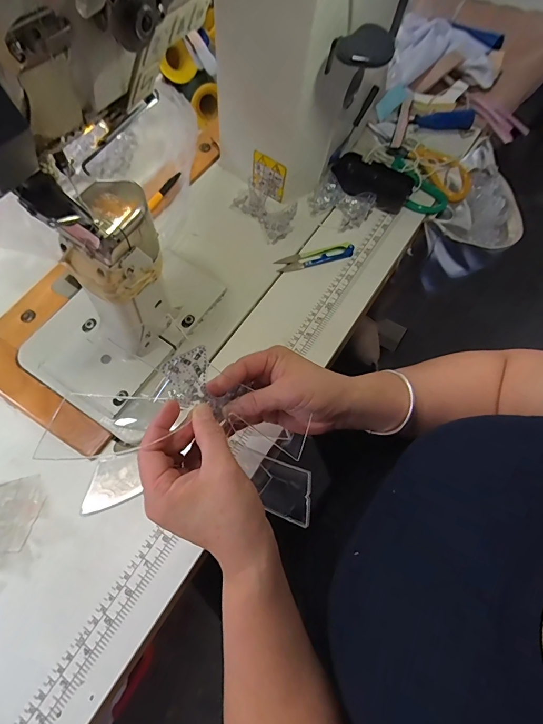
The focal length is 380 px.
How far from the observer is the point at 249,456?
39.6 centimetres

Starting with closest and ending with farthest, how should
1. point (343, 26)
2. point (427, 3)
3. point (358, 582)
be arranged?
1. point (358, 582)
2. point (343, 26)
3. point (427, 3)

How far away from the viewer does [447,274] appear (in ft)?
2.010

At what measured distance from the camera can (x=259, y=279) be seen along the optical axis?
49.0cm

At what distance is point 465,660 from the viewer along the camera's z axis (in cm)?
18.5

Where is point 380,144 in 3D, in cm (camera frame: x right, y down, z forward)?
(16.3, -32.6, 57.7)

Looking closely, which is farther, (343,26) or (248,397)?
(343,26)

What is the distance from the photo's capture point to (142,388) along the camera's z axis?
0.416 m

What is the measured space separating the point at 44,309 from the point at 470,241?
0.570 metres

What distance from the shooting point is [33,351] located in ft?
1.392

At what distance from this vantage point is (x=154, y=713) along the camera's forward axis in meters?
0.865

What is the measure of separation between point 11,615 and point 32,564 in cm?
4.0

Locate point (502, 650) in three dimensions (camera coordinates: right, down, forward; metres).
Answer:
(0.108, 0.134, 0.179)

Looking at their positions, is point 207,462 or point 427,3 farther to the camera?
point 427,3

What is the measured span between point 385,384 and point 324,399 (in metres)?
0.069

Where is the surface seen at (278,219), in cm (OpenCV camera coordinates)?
(1.0, -19.1, 51.6)

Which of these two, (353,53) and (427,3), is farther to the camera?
(427,3)

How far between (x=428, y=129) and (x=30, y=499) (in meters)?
0.718

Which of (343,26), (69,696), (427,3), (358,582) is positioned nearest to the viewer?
(358,582)

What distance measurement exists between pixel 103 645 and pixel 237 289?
14.90 inches

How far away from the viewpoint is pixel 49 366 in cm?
41.9

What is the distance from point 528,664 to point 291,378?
0.702 ft

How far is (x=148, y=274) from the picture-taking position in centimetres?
33.9
